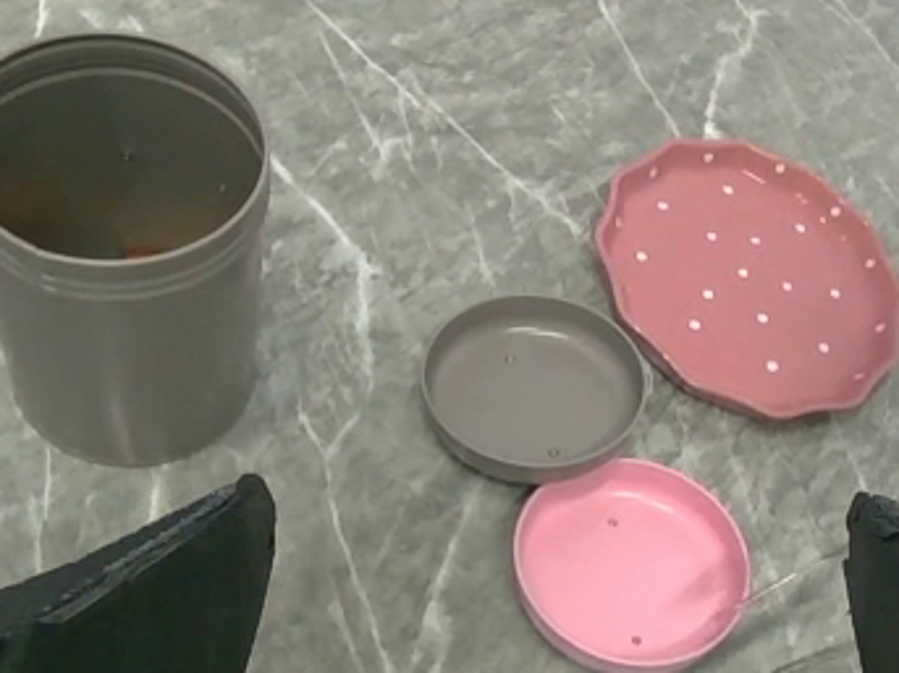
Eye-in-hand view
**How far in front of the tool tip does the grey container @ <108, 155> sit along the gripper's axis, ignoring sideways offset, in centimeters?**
The gripper's remaining advance to be level with the grey container @ <108, 155> is 25.8 centimeters.

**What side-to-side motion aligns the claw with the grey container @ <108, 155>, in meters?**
Compared with the fingertips, the grey container @ <108, 155> sits off to the side by 0.198 meters to the left.

